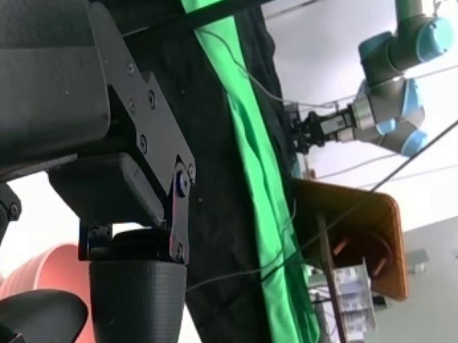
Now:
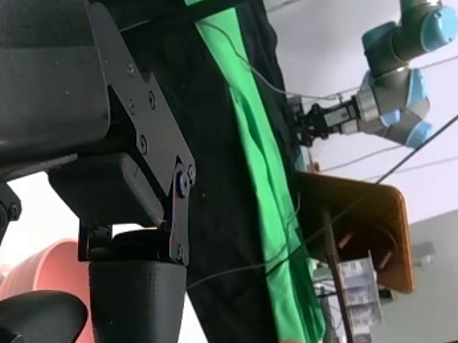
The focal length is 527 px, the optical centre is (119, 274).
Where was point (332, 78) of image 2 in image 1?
[329, 87]
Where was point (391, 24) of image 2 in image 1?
[387, 34]
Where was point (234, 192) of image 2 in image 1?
[231, 198]
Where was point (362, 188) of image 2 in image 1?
[357, 196]
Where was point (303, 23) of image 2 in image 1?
[300, 31]
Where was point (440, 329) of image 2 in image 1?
[433, 336]
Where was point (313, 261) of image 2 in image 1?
[308, 267]
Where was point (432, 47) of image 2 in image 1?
[427, 57]
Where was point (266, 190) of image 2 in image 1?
[262, 195]
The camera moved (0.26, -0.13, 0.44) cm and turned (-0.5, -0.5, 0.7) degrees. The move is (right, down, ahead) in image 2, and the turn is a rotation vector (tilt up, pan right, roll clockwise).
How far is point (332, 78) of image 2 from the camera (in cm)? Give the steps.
Match in image 1: (329, 87)
Lens distortion: small
With the camera's turn undone = (329, 87) rotated by (0.5, 0.5, -0.7) degrees = (333, 79)
Disparity in x = 333 - 332 = 1 px, too small to triangulate
Estimated depth ≈ 246.5 cm
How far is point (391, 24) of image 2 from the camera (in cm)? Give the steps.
Match in image 1: (387, 34)
Lens distortion: small
With the camera's turn undone = (387, 34) rotated by (0.5, 0.5, -0.7) degrees = (391, 24)
Disparity in x = 391 - 391 = 0 px, too small to triangulate
Estimated depth ≈ 136.3 cm
